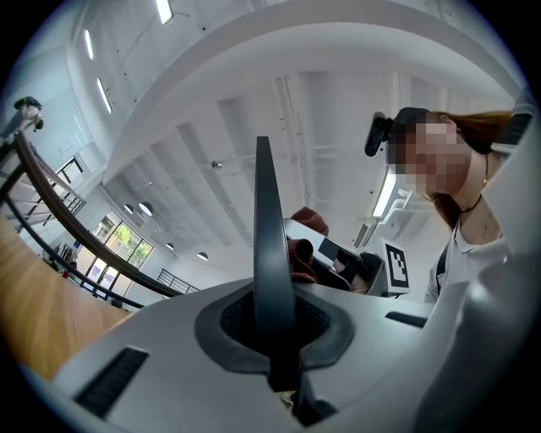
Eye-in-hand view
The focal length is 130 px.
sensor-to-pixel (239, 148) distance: 8.6 feet
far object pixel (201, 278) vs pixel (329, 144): pixel (201, 278)
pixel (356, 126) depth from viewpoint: 5.4 feet
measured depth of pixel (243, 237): 18.2 feet
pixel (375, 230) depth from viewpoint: 7.2 feet
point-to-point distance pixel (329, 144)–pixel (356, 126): 1.8 feet
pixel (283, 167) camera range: 8.8 feet
